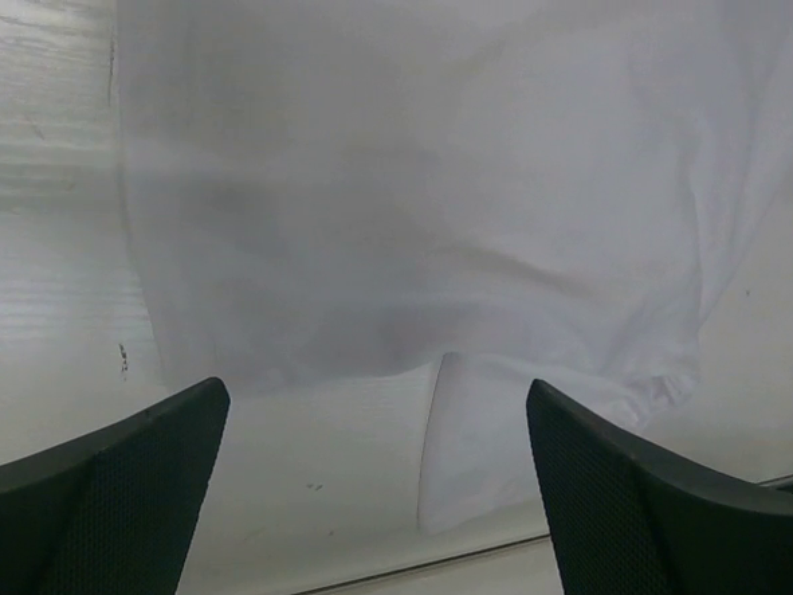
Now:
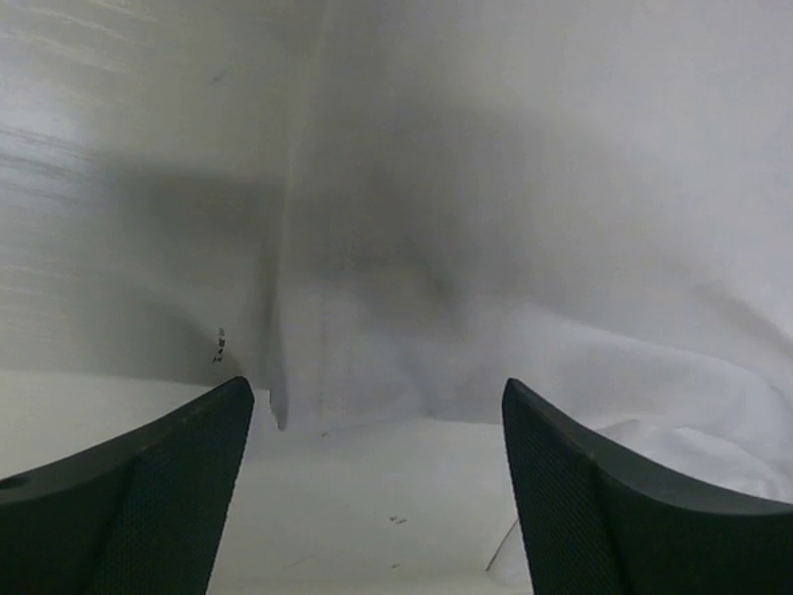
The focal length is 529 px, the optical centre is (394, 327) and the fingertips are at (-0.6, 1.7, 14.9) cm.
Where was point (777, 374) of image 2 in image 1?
[547, 301]
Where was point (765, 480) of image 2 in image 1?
[623, 397]
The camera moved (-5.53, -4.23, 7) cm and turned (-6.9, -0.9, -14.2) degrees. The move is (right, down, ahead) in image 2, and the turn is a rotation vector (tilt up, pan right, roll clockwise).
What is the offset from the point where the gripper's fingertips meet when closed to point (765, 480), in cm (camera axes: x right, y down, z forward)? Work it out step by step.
Same point in image 1: (623, 397)
Lens distortion: small
Without the rotation = (623, 397) rotated by (6.9, 0.9, 14.2) degrees = (613, 388)
Disparity in x = 613 − 765 = -152 px
Pixels from centre = 613 − 394 = 219 px
Depth = (focal length × move right − pixels from centre × move ahead) ÷ disparity = (529 × (-5.53) − 219 × 7) ÷ (-152) = (-2925.37 − 1533) ÷ (-152) = -4458.37 ÷ (-152) = 29.3 cm
Right of the camera ≈ 20.9 cm
Down from the camera ≈ 8.6 cm
Offset = (right, down, depth) − fingertips = (20.9, 8.6, 29.3) − (-0.6, 1.7, 14.9) = (21.5, 6.9, 14.4) cm
Would closing now pinch that exact spot? no
